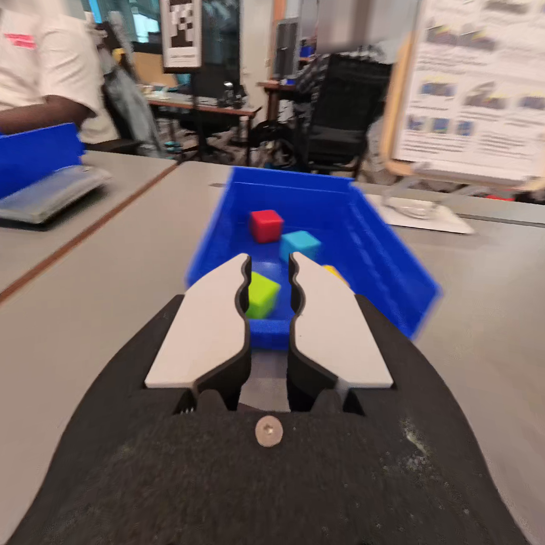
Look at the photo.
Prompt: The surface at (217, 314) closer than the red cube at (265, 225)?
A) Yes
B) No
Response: A) Yes

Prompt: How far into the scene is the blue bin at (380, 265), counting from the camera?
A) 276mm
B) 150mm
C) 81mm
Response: A) 276mm

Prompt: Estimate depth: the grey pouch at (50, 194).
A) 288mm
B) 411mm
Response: B) 411mm

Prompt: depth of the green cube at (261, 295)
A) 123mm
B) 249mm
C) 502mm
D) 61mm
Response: B) 249mm

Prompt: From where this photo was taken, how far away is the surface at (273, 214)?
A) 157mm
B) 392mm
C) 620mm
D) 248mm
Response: B) 392mm

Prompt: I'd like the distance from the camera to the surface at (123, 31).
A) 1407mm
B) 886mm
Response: B) 886mm

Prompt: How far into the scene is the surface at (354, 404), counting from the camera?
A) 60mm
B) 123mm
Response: A) 60mm

